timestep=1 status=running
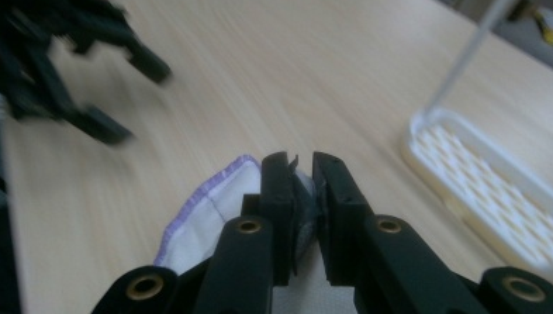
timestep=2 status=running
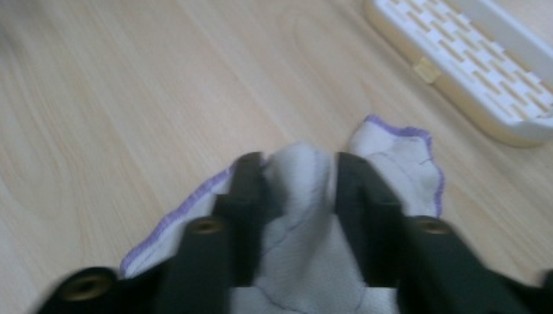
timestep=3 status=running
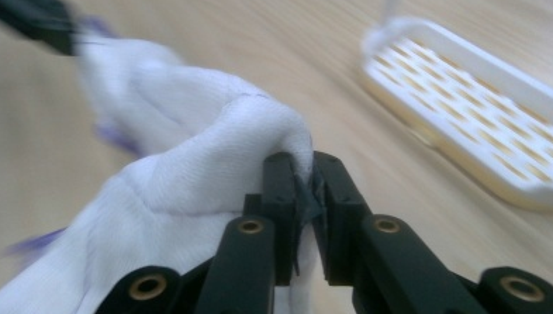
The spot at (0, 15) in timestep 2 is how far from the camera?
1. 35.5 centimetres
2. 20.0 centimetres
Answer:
2. 20.0 centimetres
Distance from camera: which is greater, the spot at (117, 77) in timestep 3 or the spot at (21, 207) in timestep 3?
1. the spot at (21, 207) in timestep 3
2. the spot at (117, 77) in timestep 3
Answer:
1. the spot at (21, 207) in timestep 3
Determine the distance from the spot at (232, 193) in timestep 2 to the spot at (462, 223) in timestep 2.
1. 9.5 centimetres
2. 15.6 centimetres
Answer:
2. 15.6 centimetres
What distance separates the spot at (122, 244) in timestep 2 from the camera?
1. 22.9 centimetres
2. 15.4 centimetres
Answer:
2. 15.4 centimetres
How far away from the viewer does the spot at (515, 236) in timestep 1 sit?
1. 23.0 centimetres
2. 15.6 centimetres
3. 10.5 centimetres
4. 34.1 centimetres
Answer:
1. 23.0 centimetres
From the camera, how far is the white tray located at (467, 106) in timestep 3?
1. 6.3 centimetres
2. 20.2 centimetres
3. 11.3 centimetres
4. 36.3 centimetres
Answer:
2. 20.2 centimetres
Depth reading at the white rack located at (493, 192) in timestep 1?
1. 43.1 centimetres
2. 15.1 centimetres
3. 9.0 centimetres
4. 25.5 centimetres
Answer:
4. 25.5 centimetres
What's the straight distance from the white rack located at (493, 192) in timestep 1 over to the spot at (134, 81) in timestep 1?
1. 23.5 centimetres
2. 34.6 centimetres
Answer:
2. 34.6 centimetres
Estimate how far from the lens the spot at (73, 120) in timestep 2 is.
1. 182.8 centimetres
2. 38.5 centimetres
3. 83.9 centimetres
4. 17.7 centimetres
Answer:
4. 17.7 centimetres
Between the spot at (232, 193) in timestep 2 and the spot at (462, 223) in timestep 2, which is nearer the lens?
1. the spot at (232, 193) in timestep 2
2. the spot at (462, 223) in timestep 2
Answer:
1. the spot at (232, 193) in timestep 2
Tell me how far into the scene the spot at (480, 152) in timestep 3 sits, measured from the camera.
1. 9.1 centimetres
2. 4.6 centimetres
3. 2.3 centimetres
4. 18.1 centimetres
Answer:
4. 18.1 centimetres
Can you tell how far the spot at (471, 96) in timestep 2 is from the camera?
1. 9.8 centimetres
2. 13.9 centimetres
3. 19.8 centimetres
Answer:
3. 19.8 centimetres
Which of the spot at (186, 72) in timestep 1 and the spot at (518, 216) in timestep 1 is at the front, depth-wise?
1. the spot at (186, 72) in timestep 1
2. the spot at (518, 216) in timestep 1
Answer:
2. the spot at (518, 216) in timestep 1
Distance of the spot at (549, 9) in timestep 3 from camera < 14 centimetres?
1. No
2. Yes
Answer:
1. No
